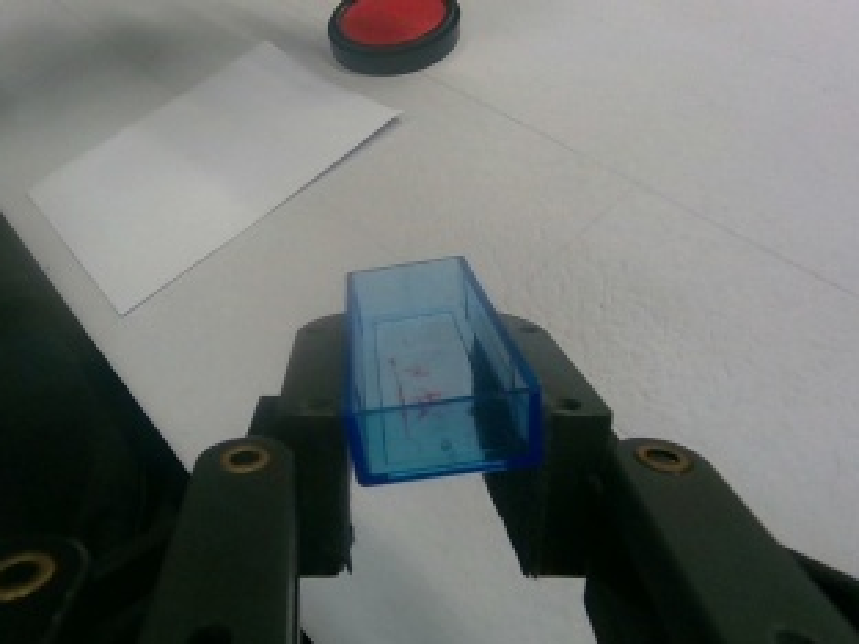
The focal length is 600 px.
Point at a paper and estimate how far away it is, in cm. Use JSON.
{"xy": [163, 194], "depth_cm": 27.5}
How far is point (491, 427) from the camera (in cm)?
7.6
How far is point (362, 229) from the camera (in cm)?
24.6
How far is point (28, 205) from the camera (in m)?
0.285
